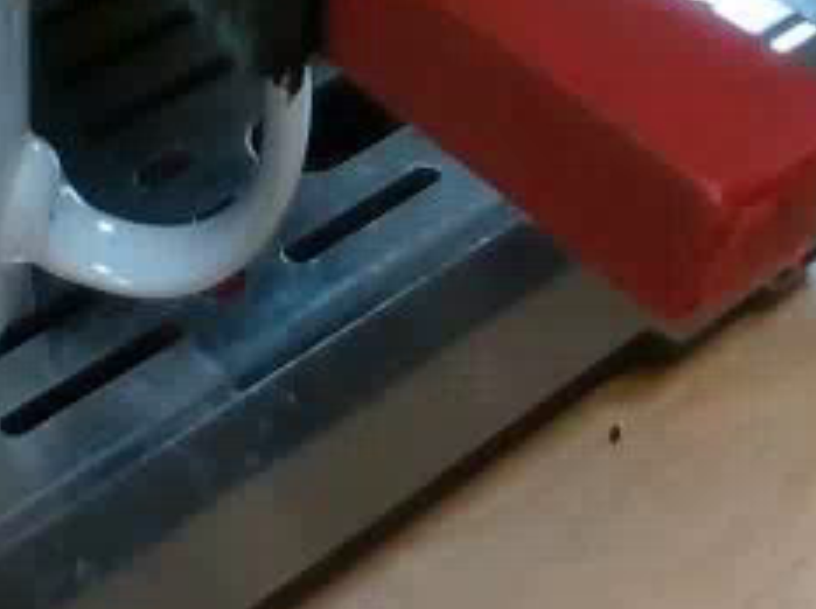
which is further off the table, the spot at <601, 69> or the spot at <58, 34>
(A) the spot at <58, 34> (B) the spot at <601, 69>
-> B
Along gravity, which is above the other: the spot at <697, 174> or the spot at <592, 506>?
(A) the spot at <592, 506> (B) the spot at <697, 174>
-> B
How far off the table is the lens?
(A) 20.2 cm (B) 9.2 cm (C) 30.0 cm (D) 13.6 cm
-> C
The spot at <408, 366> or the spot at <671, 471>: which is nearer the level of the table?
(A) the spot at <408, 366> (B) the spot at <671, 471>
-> B
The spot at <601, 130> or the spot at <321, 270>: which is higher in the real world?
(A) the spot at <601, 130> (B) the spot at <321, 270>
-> A
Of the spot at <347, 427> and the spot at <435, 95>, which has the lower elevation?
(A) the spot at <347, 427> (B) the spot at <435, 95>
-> A
